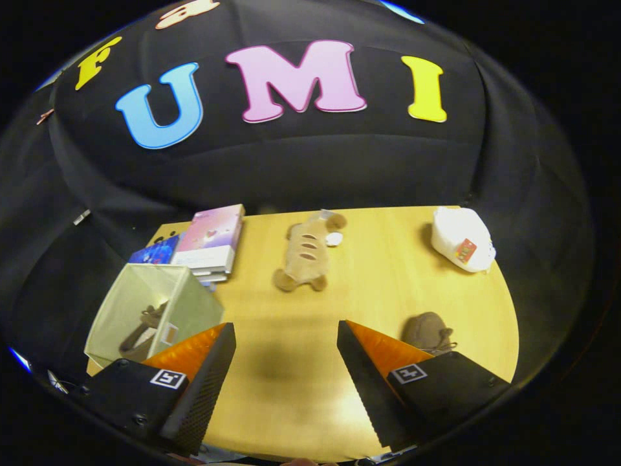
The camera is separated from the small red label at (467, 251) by 0.349 m.
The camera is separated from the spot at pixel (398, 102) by 0.499 m.
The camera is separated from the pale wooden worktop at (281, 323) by 0.392 m.
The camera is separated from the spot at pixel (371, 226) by 0.604 m.
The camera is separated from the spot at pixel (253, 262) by 0.544 m.
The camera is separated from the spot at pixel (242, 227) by 0.678 m.
